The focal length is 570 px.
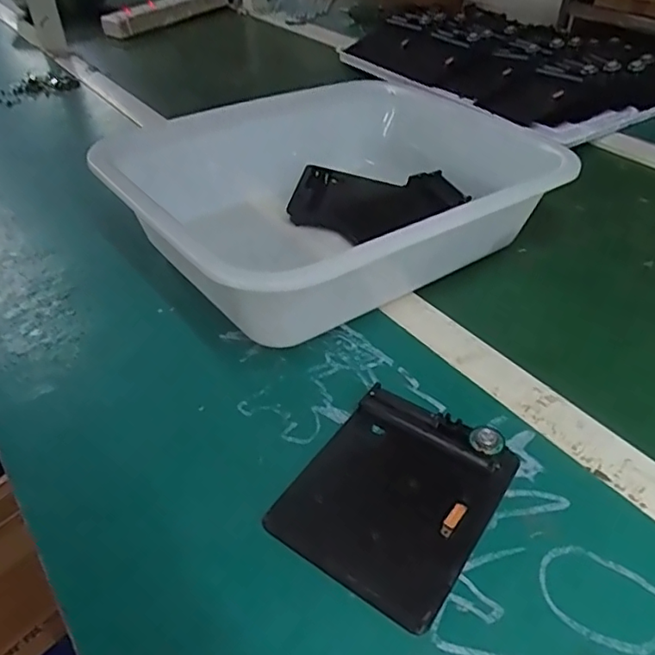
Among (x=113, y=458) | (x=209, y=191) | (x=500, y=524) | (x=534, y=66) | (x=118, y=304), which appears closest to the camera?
(x=500, y=524)

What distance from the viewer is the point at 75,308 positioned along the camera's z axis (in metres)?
0.506

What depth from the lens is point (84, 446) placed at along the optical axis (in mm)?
400

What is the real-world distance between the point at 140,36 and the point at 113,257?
2.681 ft

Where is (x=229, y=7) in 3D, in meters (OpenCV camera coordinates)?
(-0.222, -0.726, 1.304)

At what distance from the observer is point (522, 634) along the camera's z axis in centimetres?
29.4

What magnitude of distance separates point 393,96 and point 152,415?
0.458m

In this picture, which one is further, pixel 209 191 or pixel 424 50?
pixel 424 50

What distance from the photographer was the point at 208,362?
1.456ft

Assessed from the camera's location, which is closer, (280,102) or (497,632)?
(497,632)

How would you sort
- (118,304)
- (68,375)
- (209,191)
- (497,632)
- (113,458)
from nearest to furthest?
1. (497,632)
2. (113,458)
3. (68,375)
4. (118,304)
5. (209,191)

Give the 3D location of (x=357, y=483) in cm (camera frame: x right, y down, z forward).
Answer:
(1.8, 9.7, 35.7)

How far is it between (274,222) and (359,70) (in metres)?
0.467

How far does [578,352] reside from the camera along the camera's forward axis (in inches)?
18.68

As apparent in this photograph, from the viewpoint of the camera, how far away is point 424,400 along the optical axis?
0.408 m

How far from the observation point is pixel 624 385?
449 millimetres

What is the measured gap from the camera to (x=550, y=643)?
29.1 centimetres

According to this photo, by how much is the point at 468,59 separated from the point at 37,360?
745mm

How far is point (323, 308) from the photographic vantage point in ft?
1.396

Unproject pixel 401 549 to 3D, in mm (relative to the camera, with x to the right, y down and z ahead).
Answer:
(42, 126, 326)

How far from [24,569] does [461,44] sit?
89.8 cm

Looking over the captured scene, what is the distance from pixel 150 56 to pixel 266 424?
1084 millimetres

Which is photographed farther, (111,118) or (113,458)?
(111,118)
